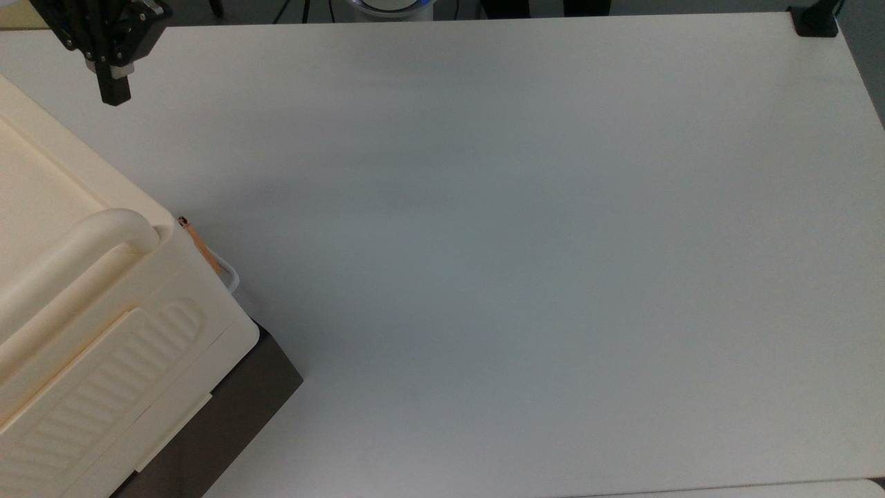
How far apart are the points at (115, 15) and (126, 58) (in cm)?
3.3
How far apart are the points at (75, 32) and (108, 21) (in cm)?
3.5
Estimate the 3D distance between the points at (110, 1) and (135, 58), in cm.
4.9
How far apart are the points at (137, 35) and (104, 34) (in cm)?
3.1
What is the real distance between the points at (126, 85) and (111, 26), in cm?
5.0
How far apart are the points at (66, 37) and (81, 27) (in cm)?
2.8
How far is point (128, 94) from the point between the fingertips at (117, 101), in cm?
1.6
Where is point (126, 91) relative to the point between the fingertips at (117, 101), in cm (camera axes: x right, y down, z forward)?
1.3, -0.6, -0.9
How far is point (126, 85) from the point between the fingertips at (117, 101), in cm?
2.3
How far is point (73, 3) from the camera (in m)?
0.489
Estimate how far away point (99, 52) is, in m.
0.513
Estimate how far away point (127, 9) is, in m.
0.495
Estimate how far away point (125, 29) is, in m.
0.516
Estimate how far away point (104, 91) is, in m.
0.537
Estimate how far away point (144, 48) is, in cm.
52.1
